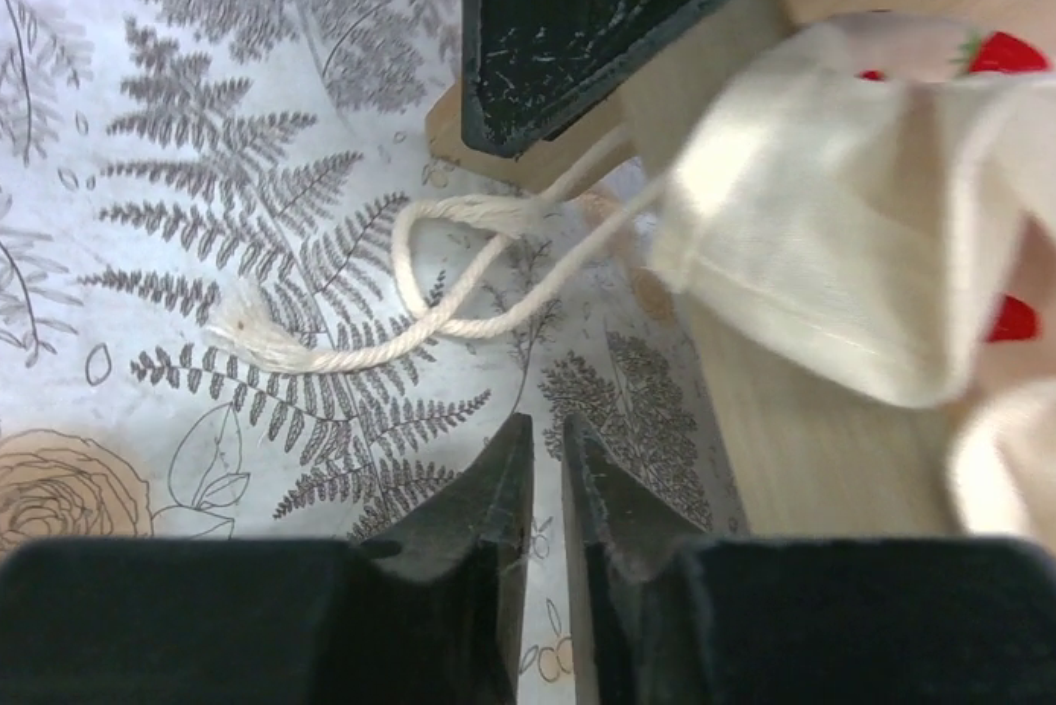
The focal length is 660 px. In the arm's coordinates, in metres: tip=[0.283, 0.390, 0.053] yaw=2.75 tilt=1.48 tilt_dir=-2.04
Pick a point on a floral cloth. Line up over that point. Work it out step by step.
Floral cloth: at (165, 145)
Going straight down, the gripper lands at: (425, 488)
Gap right in the picture ≈ -0.090 m
Gap up in the picture ≈ 0.070 m
Picture right, in the arm's axes = (cos(yaw), sin(yaw)) = (cos(2.75), sin(2.75)) = (-0.924, 0.382)
Picture up, in the arm's axes = (-sin(yaw), cos(yaw)) = (-0.382, -0.924)
Move = gap right · picture right + gap up · picture up = -0.090 · (-0.924, 0.382) + 0.070 · (-0.382, -0.924) = (0.056, -0.099) m
Goal = tip + move = (0.283, 0.390) + (0.056, -0.099) = (0.339, 0.291) m
Length of the move = √(0.056² + (-0.099)²) = 0.114 m
Lined up before the move (within 0.02 m)? 0.114 ≥ 0.02, so no
